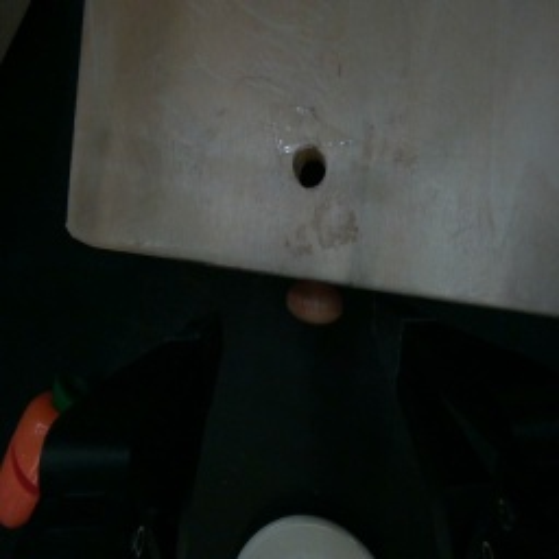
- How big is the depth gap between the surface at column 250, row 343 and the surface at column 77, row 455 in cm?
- 12.7 cm, approximately.
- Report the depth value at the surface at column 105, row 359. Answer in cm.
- It's 21.4 cm away.
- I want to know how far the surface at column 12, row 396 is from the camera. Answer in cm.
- Its depth is about 22.7 cm.
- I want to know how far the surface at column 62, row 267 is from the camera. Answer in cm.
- Close to 22.1 cm.
